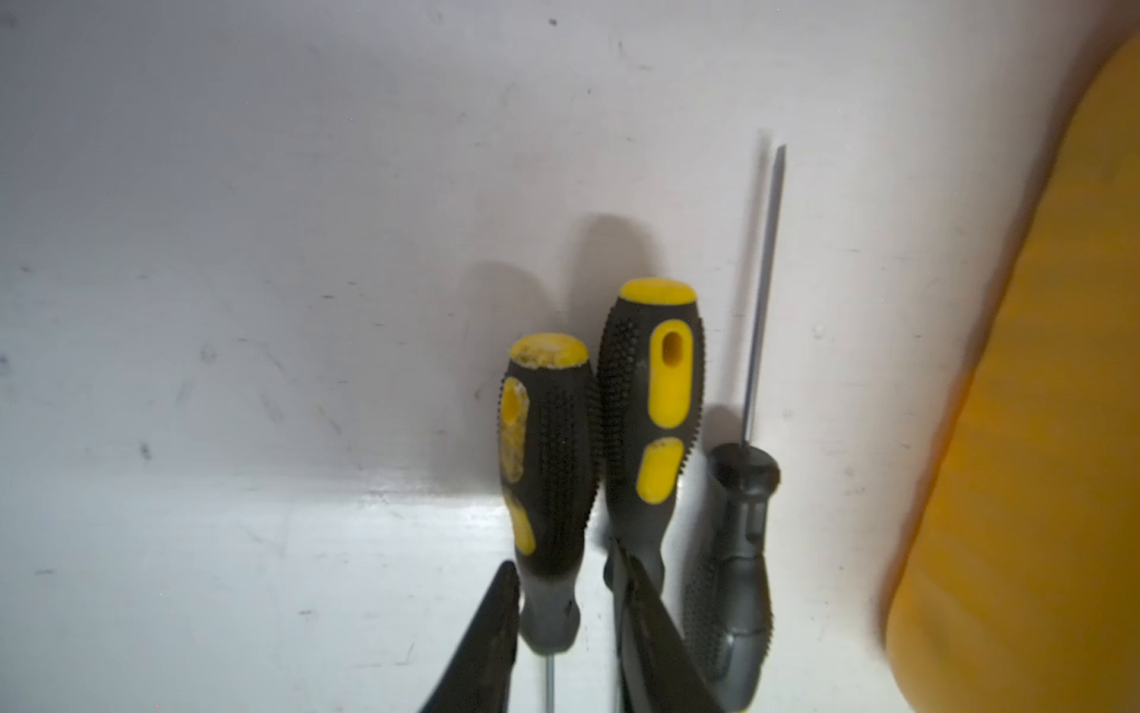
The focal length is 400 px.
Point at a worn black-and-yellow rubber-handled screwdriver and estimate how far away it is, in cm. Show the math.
Position in the image: (546, 469)
Endpoints: (505, 501), (594, 499)
Apparent size = sqrt((594 - 505)^2 + (501 - 499)^2) = 89 px
Real size: about 2.1 cm
Distance = focal length * real size / apparent size = 400 * 2.1 / 89 = 9.4 cm
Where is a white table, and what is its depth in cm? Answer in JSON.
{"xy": [248, 248], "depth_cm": 9.3}
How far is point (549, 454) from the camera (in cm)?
8.8
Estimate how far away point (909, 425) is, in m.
0.126
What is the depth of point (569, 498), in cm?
9.2
